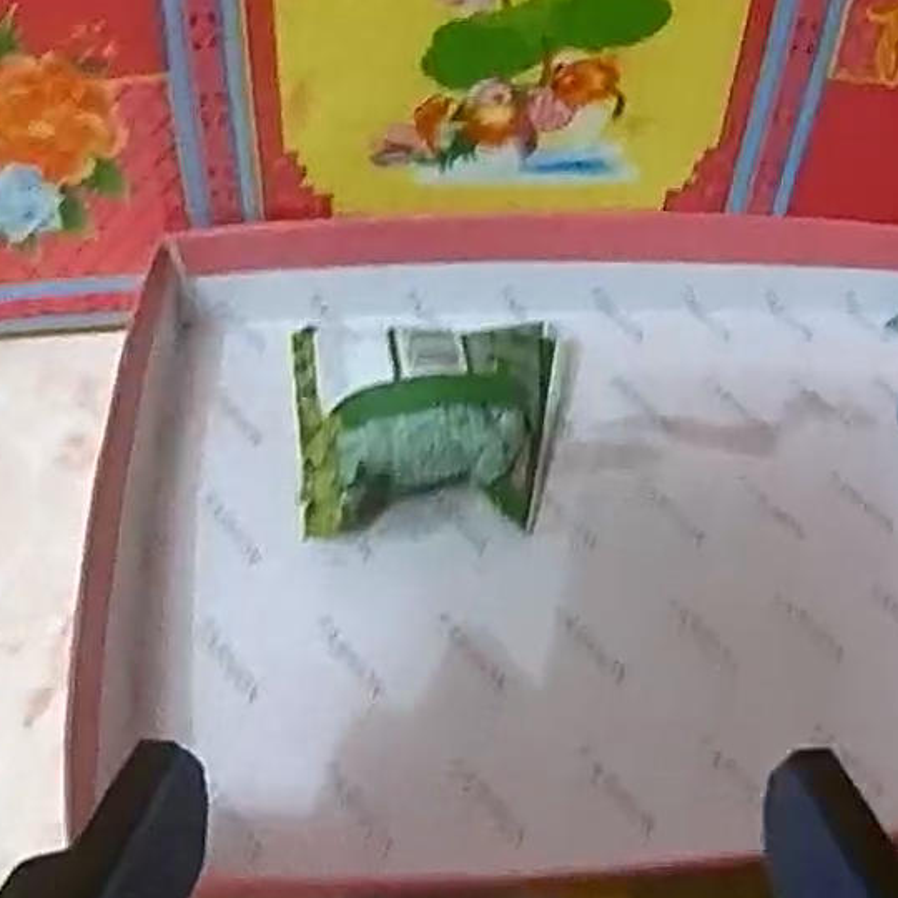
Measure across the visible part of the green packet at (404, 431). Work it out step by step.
Real size ~ 5.7 cm
Endpoints: (300, 432), (545, 430)
Size in the image = sqrt((545 - 300)**2 + (432 - 430)**2) = 245 px
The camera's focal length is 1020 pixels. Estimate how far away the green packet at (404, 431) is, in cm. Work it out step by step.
Depth = focal length * real size / size in the image = 1020 * 5.7 / 245 = 23.7 cm
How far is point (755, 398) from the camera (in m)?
0.277
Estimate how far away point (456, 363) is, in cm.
23.2
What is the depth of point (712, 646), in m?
0.229
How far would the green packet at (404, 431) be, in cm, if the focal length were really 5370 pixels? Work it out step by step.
Depth = focal length * real size / size in the image = 5370 * 5.7 / 245 = 124.9 cm
